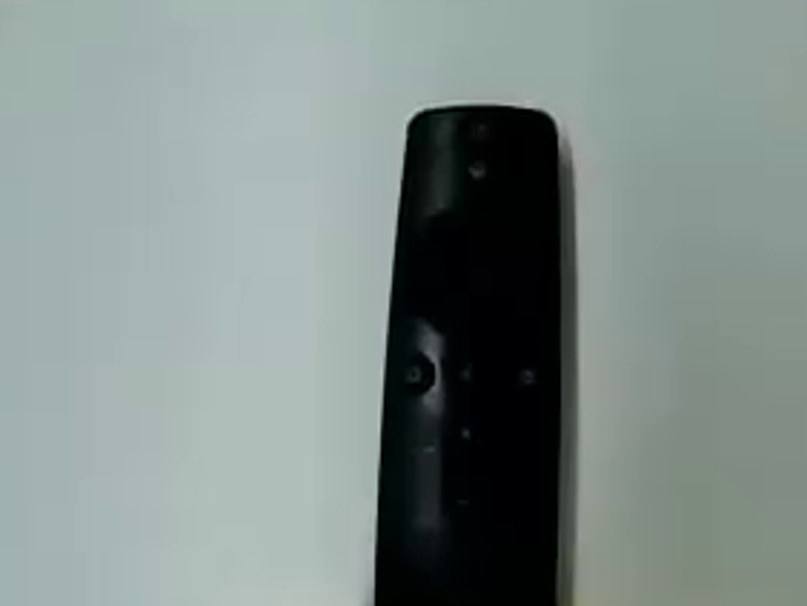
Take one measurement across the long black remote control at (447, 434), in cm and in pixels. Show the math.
Real size ~ 3.7 cm
Edge pixels: (380, 430), (560, 443)
Size in pixels = sqrt((560 - 380)**2 + (443 - 430)**2) = 180 px
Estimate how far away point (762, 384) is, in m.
0.139
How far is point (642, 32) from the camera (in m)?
0.168
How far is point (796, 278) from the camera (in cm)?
14.6
